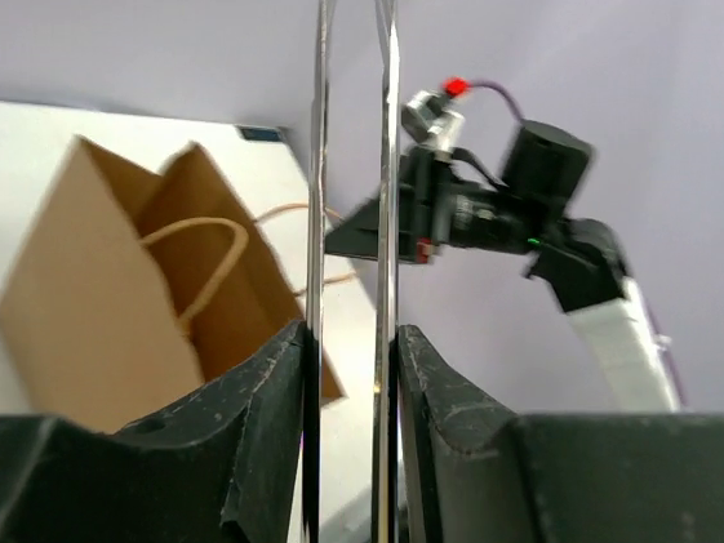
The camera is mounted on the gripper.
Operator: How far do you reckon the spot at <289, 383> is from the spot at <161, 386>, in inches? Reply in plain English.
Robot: Straight-line distance, the spot at <289, 383> to the spot at <161, 386>: 11.9 in.
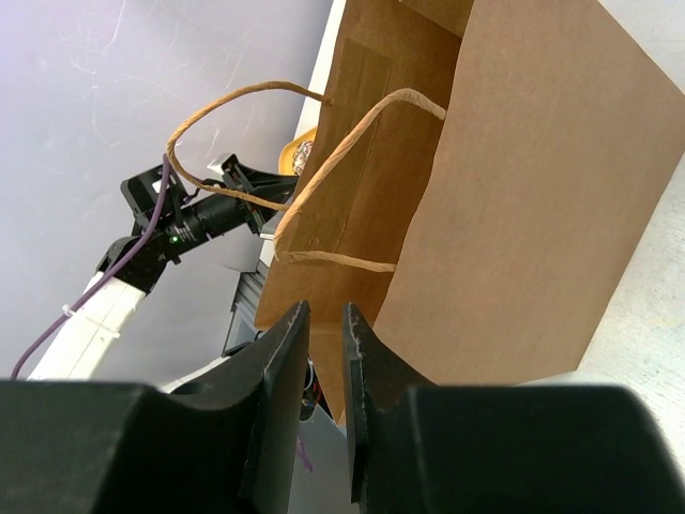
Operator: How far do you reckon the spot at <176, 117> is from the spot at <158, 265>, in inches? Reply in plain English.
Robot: Straight-line distance, the spot at <176, 117> to the spot at <158, 265>: 12.8 in.
